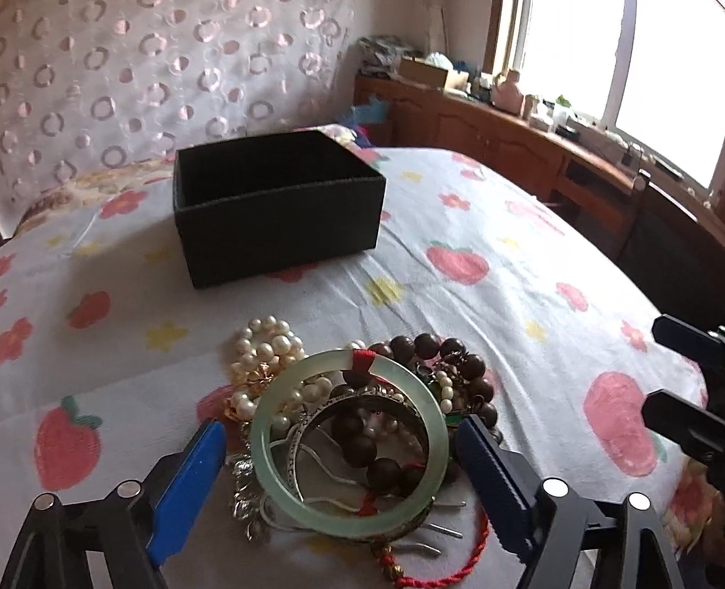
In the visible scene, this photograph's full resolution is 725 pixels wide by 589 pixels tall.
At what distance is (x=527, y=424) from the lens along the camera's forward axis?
5.72 inches

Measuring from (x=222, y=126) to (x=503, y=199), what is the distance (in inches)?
74.88

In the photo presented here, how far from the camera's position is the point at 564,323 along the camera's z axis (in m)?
0.207

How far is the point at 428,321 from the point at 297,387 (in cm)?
9.6

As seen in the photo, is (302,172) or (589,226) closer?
(302,172)

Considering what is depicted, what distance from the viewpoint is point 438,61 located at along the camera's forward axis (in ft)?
4.664

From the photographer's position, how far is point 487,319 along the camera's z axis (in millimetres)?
199

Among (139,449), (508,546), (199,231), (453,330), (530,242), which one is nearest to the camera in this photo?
(508,546)

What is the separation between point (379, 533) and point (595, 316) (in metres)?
0.234

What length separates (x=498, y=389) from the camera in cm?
16.0

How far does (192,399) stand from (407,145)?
1886mm

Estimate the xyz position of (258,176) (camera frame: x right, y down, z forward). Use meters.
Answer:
(-0.090, -0.106, 0.272)

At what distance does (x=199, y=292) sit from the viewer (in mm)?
187

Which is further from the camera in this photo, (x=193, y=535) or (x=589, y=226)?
(x=589, y=226)

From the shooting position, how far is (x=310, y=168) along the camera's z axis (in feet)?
0.935

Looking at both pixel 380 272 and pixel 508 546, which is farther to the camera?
pixel 380 272

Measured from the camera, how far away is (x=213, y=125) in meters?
1.661

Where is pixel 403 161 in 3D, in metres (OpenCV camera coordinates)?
(0.053, -0.169, 0.395)

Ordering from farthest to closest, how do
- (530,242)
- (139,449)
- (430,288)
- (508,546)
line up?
1. (530,242)
2. (430,288)
3. (139,449)
4. (508,546)

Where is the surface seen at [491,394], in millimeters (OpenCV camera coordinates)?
(61, 45, 142)

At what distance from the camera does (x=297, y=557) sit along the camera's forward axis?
92 mm

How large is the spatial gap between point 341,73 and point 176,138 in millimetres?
1102

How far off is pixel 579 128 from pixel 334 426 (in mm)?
1739
